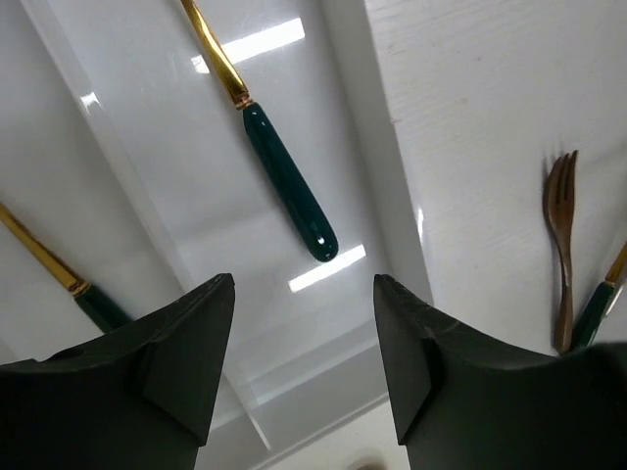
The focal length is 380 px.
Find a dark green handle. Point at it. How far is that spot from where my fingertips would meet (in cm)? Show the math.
Where the fingertips would meet: at (301, 282), depth ≈ 14.9 cm
Dark green handle: at (312, 224), depth ≈ 18.0 cm
Ahead = object depth − fingertip depth = 18.0 − 14.9 = 3.1 cm
Right of the fingertips ≈ 0.4 cm
Down from the fingertips ≈ -2.4 cm
Total distance = √(ahead² + right² + down²) = √(3.1² + 0.4² + (-2.4)²) = 3.9 cm
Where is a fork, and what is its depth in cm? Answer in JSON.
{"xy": [560, 181], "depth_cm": 24.3}
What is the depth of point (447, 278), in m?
0.24
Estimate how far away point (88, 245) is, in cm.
16.0
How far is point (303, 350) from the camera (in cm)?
21.6
